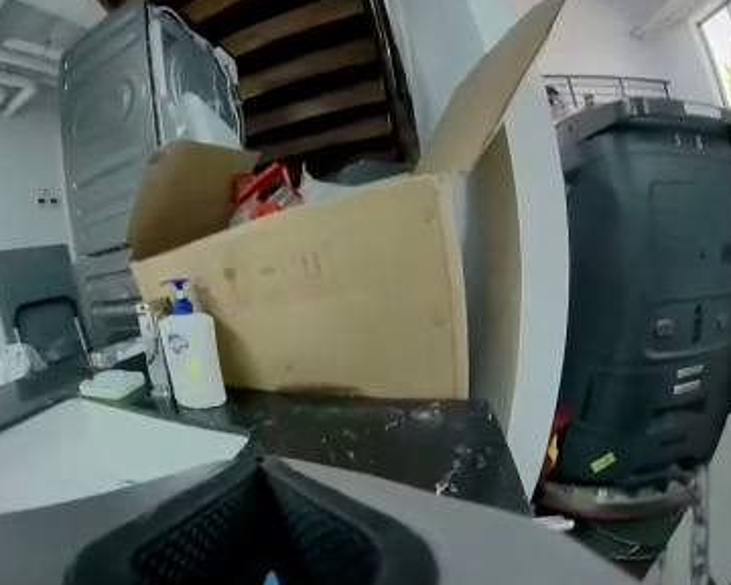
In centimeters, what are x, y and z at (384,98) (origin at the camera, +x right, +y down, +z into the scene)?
(18.0, -119.5, 180.1)

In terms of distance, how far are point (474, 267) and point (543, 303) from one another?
33.5 centimetres

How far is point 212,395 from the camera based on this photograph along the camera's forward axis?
15.40 inches

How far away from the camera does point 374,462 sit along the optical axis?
29.3 centimetres

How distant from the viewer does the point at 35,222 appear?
1380mm

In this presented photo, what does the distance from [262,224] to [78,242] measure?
0.918 meters

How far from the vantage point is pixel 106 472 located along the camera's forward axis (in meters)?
0.228

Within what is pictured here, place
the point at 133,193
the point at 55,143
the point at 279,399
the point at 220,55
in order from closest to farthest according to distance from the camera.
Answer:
the point at 279,399 < the point at 133,193 < the point at 220,55 < the point at 55,143

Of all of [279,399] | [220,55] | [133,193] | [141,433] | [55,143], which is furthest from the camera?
[55,143]

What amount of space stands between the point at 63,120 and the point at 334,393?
1.265 m

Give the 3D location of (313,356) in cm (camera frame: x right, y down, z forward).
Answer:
(-6.9, 8.9, 41.8)

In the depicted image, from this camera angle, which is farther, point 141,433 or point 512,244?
point 512,244

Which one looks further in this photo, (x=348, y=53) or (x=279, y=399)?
(x=348, y=53)

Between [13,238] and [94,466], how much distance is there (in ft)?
7.857

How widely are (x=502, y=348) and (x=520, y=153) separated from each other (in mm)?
391

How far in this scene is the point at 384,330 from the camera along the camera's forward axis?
0.391 m

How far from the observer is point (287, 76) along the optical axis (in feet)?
5.264

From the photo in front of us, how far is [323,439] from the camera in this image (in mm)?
332

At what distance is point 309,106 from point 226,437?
6.819 ft

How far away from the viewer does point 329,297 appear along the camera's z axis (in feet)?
1.256

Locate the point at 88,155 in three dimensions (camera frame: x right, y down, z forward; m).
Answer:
(-0.853, -0.479, 0.672)

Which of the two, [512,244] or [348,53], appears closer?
[512,244]

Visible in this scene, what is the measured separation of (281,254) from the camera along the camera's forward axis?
0.371 m
